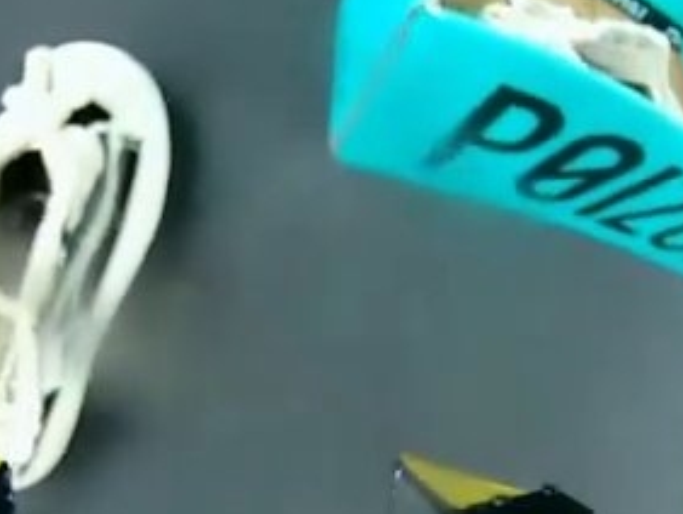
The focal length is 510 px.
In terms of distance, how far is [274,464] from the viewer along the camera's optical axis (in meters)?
0.276

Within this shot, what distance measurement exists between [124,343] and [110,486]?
0.278 ft

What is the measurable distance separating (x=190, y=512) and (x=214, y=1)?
336mm

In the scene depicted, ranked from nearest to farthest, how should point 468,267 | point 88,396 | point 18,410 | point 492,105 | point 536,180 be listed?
point 18,410
point 492,105
point 88,396
point 536,180
point 468,267

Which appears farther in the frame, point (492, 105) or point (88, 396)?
point (88, 396)

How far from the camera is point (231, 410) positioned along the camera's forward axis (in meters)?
0.276

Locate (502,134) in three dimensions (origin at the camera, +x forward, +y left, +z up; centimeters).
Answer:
(25.4, -8.6, 6.3)

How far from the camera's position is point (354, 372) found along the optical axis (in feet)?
0.978

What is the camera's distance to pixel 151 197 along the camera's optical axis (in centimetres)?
26.6

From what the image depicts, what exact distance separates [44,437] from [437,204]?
0.272m

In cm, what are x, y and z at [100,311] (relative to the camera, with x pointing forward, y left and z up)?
(24.8, 12.6, -2.8)

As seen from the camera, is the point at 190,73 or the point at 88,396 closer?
the point at 88,396

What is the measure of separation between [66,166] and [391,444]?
0.775 feet

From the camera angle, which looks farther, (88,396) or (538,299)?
(538,299)

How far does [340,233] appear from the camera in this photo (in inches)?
12.29

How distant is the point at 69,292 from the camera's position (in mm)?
209

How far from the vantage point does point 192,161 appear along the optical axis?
0.977ft

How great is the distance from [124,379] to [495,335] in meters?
0.233

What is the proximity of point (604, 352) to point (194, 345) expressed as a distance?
0.971ft

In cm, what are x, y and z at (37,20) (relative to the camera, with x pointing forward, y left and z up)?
(29.2, 20.4, 17.6)

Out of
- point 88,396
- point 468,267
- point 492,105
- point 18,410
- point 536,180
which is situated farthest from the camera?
point 468,267

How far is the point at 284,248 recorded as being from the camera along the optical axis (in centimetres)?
30.1

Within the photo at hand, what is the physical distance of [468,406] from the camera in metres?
0.314
